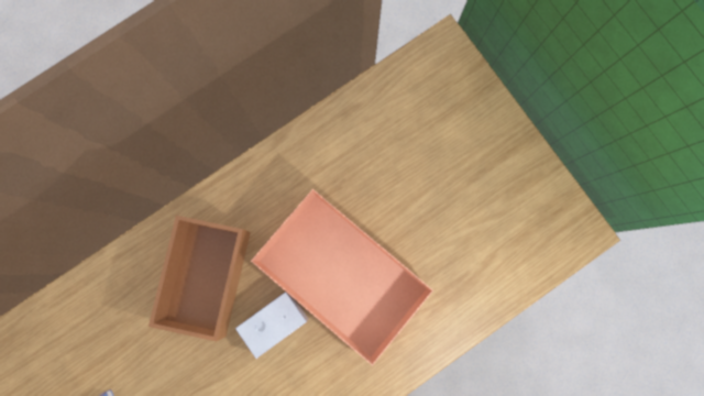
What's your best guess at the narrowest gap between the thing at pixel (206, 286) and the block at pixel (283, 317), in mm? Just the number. 22
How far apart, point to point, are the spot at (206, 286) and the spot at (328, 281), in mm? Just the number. 222
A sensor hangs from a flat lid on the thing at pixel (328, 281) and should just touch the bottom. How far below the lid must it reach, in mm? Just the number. 78
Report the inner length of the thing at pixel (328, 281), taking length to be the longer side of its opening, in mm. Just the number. 266
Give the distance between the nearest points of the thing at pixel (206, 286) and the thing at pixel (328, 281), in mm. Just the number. 27
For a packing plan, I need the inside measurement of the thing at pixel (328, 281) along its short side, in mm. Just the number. 158
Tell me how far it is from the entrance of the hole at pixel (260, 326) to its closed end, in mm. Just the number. 8
